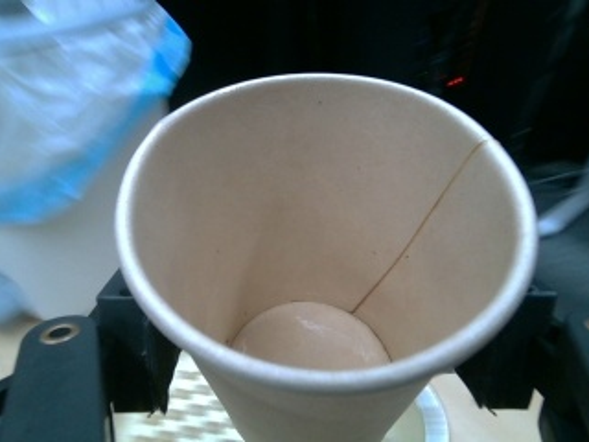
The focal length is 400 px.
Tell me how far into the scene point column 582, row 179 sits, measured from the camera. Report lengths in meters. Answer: Roughly 1.678 m.
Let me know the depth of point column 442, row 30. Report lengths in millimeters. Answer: It's 1798 mm away.
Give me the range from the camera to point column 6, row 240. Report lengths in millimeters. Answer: Estimated at 283 mm.
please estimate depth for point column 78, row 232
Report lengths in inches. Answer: It's about 11.9 in away.
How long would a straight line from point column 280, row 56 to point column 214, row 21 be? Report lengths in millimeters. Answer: Looks like 292 mm.
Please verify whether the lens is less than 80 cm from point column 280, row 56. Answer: no
